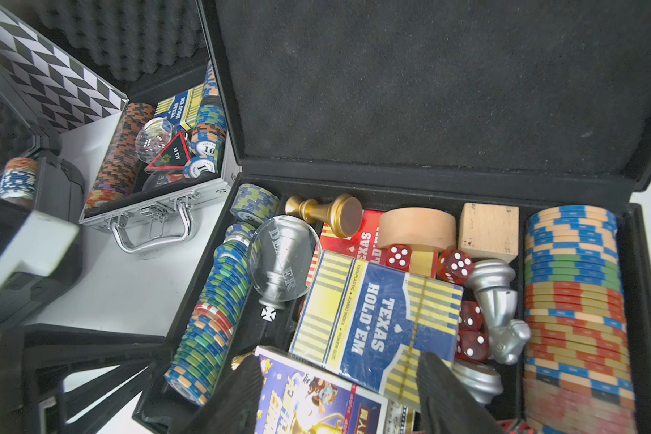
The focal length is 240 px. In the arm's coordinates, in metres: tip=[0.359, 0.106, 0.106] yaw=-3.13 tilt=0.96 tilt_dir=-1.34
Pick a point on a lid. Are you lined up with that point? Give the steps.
Lid: pixel (366, 91)
Spot straight below the gripper: (349, 361)
Gap right in the picture ≈ 0.028 m
Gap up in the picture ≈ 0.164 m
Picture right, in the arm's axes = (cos(yaw), sin(yaw)) = (cos(-3.13), sin(-3.13)) = (-1.000, -0.012)
Picture up, in the arm's axes = (-sin(yaw), cos(yaw)) = (0.012, -1.000)
Move = gap right · picture right + gap up · picture up = 0.028 · (-1.000, -0.012) + 0.164 · (0.012, -1.000) = (-0.026, -0.164) m
New position = tip + move = (0.359, 0.106) + (-0.026, -0.164) = (0.333, -0.058) m
Length of the move = √((-0.026)² + (-0.164)²) = 0.166 m
Lined up (within 0.02 m)? 0.166 ≥ 0.02, so no
